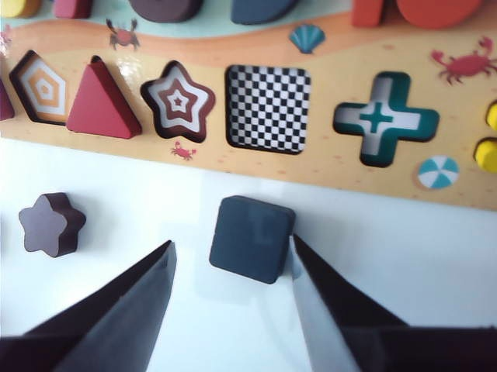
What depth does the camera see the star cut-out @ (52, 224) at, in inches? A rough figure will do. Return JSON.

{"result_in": 7}

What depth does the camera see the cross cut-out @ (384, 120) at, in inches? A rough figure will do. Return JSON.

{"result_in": 5}

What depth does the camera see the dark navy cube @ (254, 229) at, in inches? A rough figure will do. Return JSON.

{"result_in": 6}

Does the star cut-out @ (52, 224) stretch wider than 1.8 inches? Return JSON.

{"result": false}

